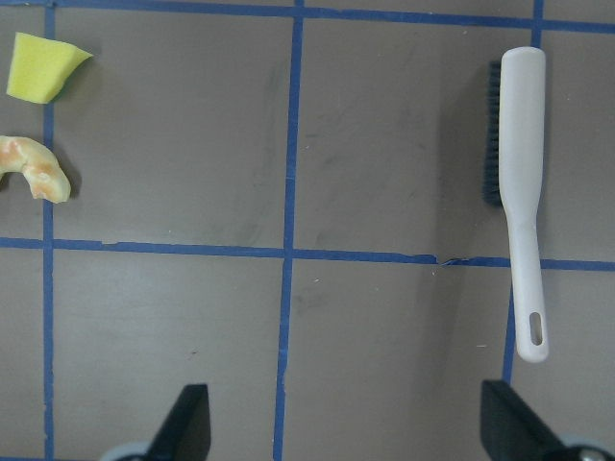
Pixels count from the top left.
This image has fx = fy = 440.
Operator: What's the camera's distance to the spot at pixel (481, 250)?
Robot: 45.9 cm
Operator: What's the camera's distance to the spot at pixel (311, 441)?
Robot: 47.8 cm
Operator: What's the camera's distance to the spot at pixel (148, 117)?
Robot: 44.3 cm
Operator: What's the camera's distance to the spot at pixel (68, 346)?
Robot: 46.5 cm
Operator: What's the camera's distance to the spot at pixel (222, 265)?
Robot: 45.8 cm
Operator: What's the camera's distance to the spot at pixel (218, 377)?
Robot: 47.0 cm
